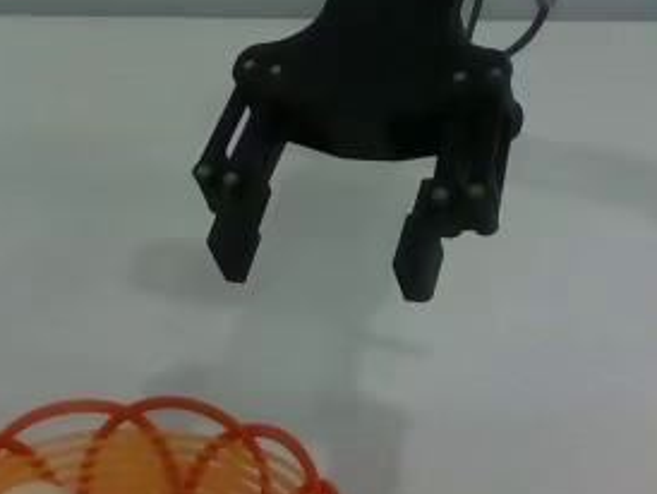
Answer this for the image: the spot at pixel (471, 97) closer to the camera than the spot at pixel (327, 181)? Return a boolean.
True
Say how far the spot at pixel (39, 269) is from the spot at pixel (327, 181). Answer in mm. Reply in plain English.
Around 154 mm, point to point.
I need to know which of the spot at pixel (159, 188) and the spot at pixel (622, 389) is farther from the camera. Reply in plain English.
The spot at pixel (159, 188) is further.
Give me the depth of the spot at pixel (356, 449). Answer in mm. Reply in plain English.
497 mm from the camera.
How far from the camera would you say the spot at pixel (567, 380) is? Answer in mm. Reply in plain English.
Its depth is about 541 mm.
Please tell me the depth of the spot at pixel (39, 269) as seen from the camera. Answer in mm. Reply in plain English.
About 606 mm from the camera.
